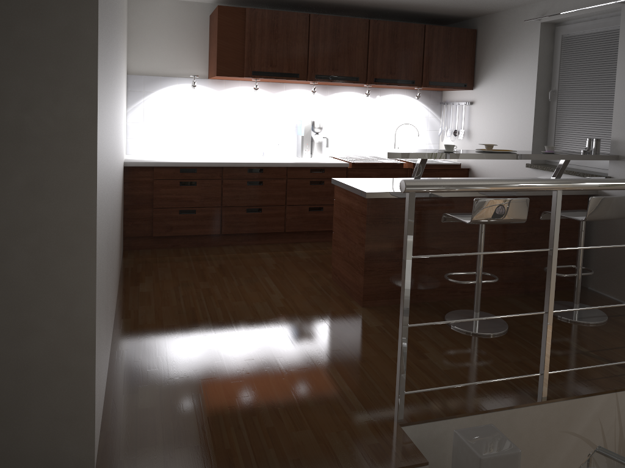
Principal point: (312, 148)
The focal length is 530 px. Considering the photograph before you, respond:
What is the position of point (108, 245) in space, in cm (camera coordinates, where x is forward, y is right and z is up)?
(258, -98, -47)

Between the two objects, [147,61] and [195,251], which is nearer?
[195,251]

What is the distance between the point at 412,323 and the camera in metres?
3.37

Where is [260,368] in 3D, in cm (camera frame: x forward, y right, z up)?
(272, -26, -112)

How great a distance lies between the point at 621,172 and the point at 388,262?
1.87 metres

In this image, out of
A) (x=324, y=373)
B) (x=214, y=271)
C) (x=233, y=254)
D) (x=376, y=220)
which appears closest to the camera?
(x=324, y=373)

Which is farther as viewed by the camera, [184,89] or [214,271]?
[184,89]

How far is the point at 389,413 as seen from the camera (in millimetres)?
2356

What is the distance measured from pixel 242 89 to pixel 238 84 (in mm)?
65

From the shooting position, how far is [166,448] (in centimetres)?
206

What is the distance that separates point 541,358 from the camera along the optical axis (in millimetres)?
2526

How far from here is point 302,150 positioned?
18.3ft

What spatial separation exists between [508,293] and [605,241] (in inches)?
33.6

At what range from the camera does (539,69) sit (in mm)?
4776

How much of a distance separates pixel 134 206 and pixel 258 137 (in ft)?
4.69

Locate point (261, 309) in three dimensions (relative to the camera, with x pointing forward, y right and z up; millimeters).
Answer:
(3505, -334, -1055)

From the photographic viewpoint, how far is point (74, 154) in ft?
5.91

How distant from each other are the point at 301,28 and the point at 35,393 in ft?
12.7

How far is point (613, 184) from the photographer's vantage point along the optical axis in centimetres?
253

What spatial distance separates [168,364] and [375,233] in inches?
60.6

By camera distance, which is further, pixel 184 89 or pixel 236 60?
pixel 184 89

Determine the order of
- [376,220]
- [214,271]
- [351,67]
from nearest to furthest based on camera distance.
1. [376,220]
2. [214,271]
3. [351,67]

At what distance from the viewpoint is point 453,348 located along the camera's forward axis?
119 inches
